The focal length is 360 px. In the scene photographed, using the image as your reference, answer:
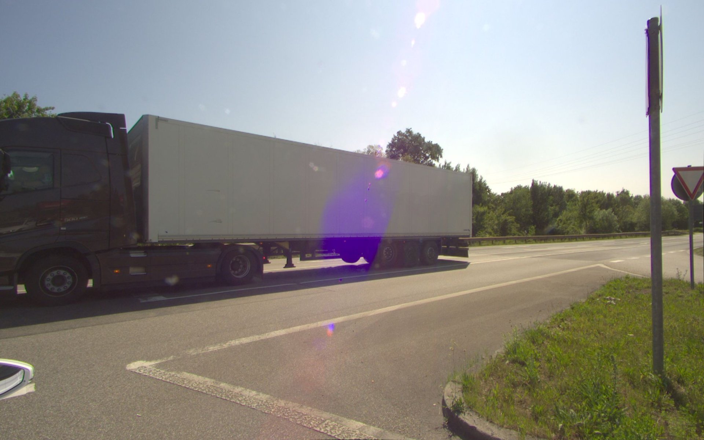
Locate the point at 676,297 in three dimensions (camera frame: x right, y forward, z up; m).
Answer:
(6.64, 7.38, -1.40)

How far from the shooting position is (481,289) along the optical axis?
9.06 meters

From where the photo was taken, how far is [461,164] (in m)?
54.3

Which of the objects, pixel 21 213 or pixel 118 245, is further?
pixel 118 245

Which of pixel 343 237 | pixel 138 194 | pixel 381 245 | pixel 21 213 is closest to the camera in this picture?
pixel 21 213

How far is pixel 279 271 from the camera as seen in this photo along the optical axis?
12.7 meters

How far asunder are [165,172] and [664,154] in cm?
891

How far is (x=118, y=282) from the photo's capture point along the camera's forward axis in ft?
25.6

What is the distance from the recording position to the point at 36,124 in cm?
699

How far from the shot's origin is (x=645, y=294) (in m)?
7.75

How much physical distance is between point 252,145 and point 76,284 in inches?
199

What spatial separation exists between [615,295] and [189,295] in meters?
9.20

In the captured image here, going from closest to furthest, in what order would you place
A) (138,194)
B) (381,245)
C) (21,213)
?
(21,213) → (138,194) → (381,245)

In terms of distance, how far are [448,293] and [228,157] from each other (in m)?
6.47

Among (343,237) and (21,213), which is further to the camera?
(343,237)

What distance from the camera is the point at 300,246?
37.8ft

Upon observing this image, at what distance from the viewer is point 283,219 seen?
10.5 meters

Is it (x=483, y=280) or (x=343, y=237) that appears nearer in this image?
(x=483, y=280)

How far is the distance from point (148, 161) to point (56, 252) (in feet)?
8.59

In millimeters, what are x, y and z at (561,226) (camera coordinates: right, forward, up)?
(32590, 55998, 28)

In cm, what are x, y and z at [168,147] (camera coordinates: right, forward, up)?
(-435, 849, 179)

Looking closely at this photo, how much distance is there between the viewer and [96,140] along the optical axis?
24.9 ft

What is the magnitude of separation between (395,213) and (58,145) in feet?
32.5
